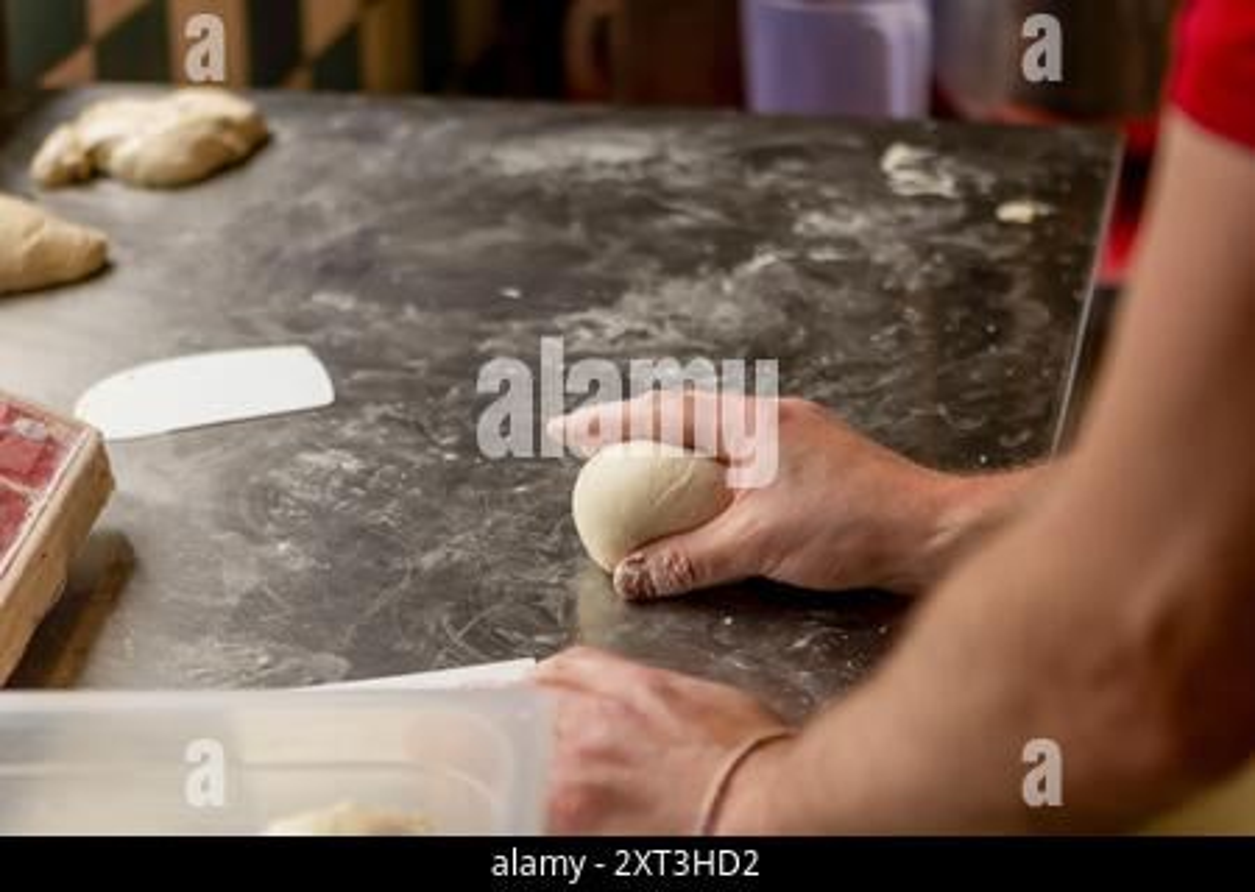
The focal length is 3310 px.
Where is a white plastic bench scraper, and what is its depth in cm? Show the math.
Pixel: (204, 391)
Endpoints: (76, 411), (327, 374)
Span in pixels = sqrt((327 - 76)^2 + (411 - 374)^2) = 254 px
Real span: about 13.0 cm
Depth = focal length * real span / span in pixels = 3310 * 13.0 / 254 = 169.4 cm
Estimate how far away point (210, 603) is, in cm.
150.5
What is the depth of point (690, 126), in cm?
209.1
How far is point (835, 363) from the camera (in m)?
1.73
